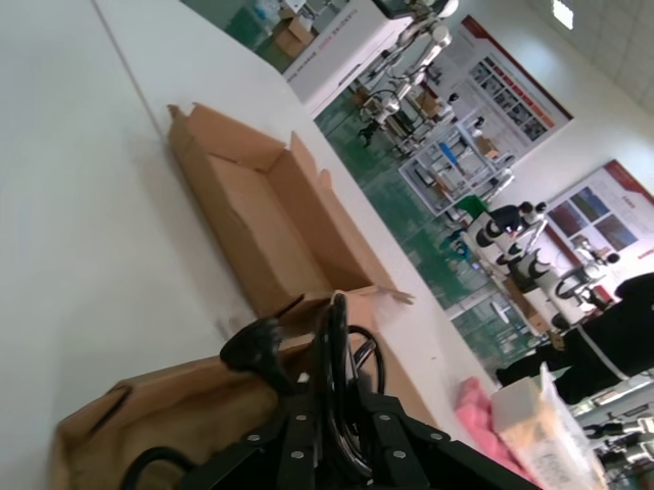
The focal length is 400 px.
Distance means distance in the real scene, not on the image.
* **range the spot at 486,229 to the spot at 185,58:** 69.5 in
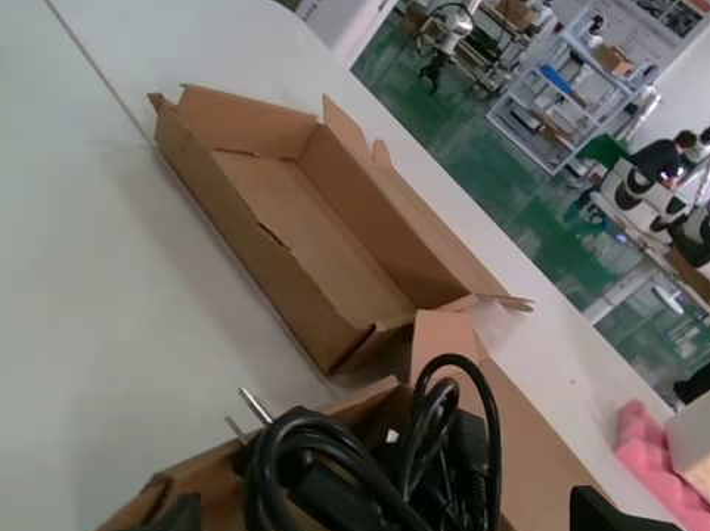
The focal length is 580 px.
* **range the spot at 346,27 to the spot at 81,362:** 98.7 in
